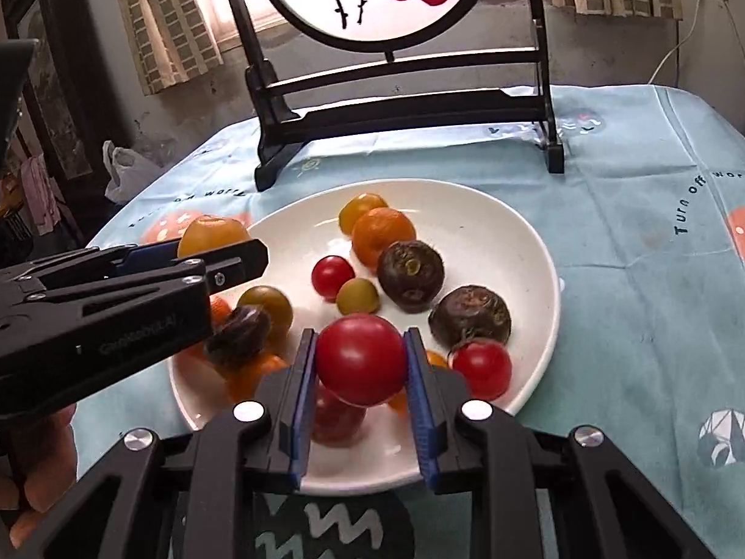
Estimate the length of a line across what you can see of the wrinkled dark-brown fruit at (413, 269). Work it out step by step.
Actual span ≈ 4.1 cm
Opposite edges: (388, 296), (434, 249)
Apparent span = √((434 - 388)² + (296 - 249)²) = 66 px
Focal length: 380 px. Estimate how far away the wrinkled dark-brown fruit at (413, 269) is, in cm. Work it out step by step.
Depth = focal length × actual span / apparent span = 380 × 4.1 / 66 = 23.6 cm
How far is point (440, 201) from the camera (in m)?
0.300
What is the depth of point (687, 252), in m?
0.200
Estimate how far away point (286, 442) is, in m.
0.071
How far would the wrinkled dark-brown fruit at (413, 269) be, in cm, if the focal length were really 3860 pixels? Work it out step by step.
Depth = focal length × actual span / apparent span = 3860 × 4.1 / 66 = 239.8 cm
